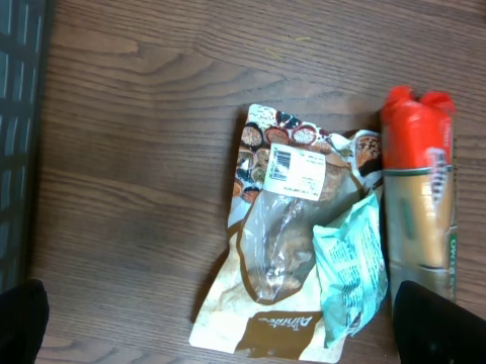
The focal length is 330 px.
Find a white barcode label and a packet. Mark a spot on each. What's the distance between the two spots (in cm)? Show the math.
White barcode label: pixel (294, 178), depth ≈ 27.5 cm
Packet: pixel (350, 264), depth ≈ 27.4 cm
Offset across the image ≈ 8.6 cm
Depth offset = 27.5 − 27.4 = 0.1 cm
Total distance = √(offset across the image² + depth offset²) = √(8.6² + 0.1²) = 8.6 cm
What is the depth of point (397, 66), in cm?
29.6
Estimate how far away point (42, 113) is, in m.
0.287
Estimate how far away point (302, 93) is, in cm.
29.5
